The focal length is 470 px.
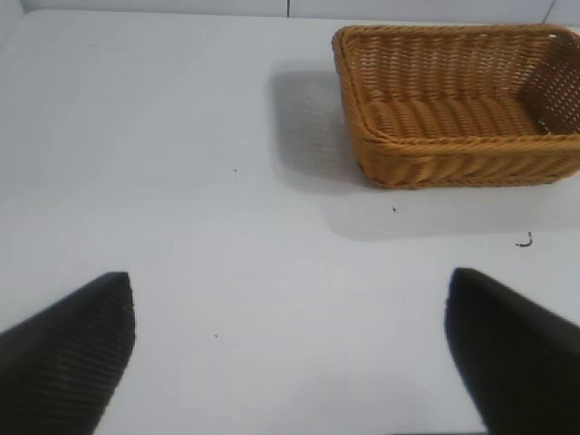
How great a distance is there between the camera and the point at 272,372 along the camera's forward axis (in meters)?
0.36

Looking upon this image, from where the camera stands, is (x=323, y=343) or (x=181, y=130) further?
(x=181, y=130)

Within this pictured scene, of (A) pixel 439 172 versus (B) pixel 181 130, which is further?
(B) pixel 181 130

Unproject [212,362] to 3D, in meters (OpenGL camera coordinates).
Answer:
(-0.064, -0.121, -0.362)

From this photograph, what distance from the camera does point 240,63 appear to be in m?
0.61

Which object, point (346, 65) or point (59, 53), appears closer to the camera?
point (346, 65)

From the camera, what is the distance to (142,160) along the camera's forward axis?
1.599 ft

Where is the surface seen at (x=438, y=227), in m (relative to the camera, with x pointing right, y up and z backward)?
(0.138, -0.021, -0.454)

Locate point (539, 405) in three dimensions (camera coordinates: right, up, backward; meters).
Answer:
(0.043, -0.036, -0.084)

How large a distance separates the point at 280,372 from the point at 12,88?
45.5cm

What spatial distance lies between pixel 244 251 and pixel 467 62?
1.122 feet

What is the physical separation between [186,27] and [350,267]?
429 mm

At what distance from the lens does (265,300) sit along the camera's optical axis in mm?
397

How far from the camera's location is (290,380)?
35.7 centimetres

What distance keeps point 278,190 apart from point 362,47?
0.619 feet

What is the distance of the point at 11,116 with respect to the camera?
0.52m

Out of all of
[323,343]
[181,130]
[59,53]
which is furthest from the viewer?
[59,53]

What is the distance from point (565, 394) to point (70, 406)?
0.294ft

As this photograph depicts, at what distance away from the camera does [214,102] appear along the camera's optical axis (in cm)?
55.5

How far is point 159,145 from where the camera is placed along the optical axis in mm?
503

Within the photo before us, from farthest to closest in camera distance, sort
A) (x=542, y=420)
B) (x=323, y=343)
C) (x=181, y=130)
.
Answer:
1. (x=181, y=130)
2. (x=323, y=343)
3. (x=542, y=420)

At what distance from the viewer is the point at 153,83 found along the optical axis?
56.8cm

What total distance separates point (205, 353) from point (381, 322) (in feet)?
0.47
